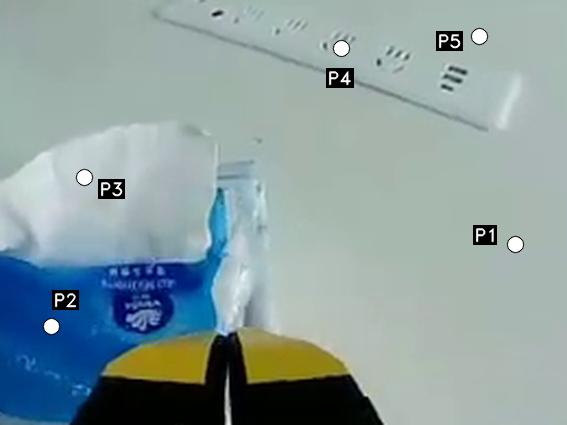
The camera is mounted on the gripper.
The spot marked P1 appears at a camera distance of 20.3 centimetres.
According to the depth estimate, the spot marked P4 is 31.2 centimetres from the camera.
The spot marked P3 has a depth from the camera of 13.5 centimetres.
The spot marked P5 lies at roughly 30.6 centimetres from the camera.
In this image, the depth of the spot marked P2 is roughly 13.3 centimetres.
